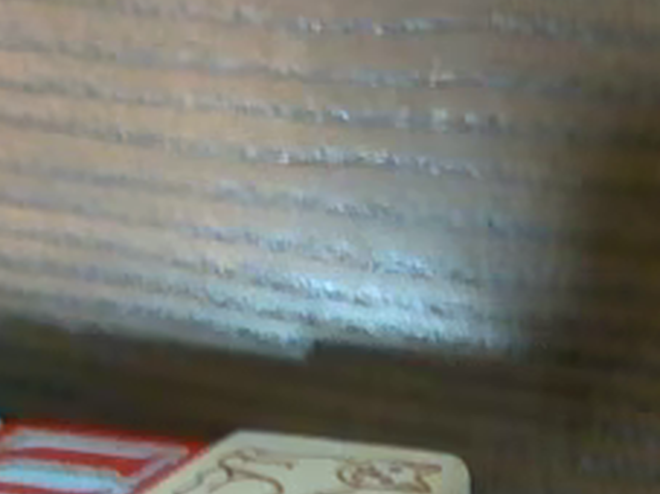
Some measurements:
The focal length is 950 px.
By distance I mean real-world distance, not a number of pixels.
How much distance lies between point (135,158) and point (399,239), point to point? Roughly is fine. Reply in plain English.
From point (135,158) to point (399,239) it is 0.03 m.

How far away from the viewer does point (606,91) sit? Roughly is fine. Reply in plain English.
The image puts point (606,91) at a depth of 0.10 m.

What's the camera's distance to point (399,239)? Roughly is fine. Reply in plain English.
The distance from the camera to point (399,239) is 0.11 m.

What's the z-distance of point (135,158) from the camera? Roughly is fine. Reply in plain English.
The range from the camera to point (135,158) is 0.12 m.

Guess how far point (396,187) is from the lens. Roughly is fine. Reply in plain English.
In this image, the depth of point (396,187) is roughly 0.11 m.

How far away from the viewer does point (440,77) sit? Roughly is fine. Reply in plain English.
Along the camera's viewing axis, point (440,77) is 0.11 m out.

